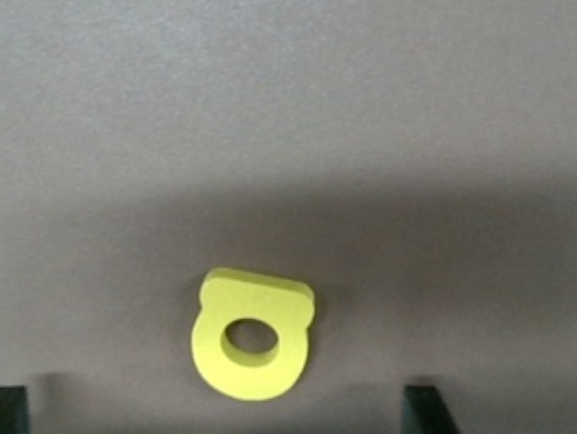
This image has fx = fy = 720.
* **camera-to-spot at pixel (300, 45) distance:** 15.2 centimeters
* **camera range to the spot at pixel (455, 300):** 16.0 centimeters
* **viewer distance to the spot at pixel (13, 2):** 15.1 centimeters
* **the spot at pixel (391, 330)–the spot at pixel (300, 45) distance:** 6.5 centimeters
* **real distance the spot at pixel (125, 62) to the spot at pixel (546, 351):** 11.0 centimeters
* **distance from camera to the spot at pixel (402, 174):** 15.6 centimeters
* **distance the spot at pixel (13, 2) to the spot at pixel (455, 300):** 11.6 centimeters
